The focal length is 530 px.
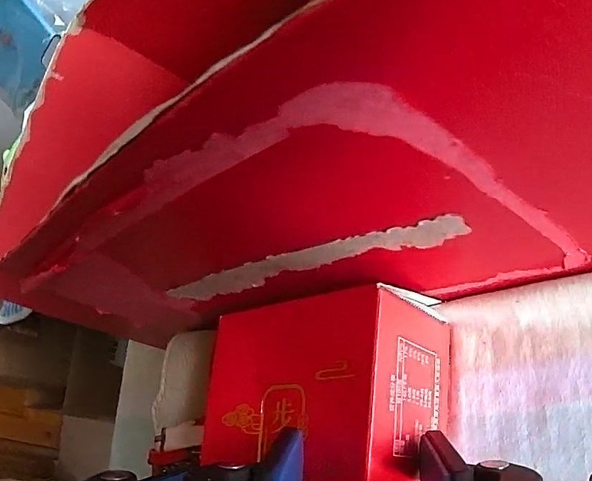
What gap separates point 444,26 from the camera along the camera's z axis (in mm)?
76

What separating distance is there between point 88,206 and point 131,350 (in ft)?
0.818

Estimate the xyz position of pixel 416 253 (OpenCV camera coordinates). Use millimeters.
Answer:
(35, 3, 150)

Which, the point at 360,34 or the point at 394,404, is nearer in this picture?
the point at 360,34

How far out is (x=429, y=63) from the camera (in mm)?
84

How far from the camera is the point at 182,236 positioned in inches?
6.09

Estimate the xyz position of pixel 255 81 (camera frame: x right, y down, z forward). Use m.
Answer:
(-0.008, -0.029, 0.093)

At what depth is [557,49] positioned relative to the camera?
75 mm

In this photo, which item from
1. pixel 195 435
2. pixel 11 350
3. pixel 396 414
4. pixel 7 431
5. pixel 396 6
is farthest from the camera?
pixel 7 431

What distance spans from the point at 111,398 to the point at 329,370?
1310 millimetres

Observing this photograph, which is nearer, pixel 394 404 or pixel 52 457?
pixel 394 404

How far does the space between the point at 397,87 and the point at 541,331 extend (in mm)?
109

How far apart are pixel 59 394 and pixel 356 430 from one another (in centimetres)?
135.3

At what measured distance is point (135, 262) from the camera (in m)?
0.176

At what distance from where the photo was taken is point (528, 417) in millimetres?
152

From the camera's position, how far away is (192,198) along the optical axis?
0.434 ft

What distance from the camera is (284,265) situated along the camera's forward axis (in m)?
0.167

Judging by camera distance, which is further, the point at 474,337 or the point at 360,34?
the point at 474,337

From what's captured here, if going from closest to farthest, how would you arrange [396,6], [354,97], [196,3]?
[396,6]
[354,97]
[196,3]

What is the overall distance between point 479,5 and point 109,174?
92mm

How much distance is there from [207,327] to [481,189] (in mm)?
159

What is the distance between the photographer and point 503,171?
108 millimetres

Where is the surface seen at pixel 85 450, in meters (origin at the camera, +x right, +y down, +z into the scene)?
(-0.931, 0.863, 2.035)
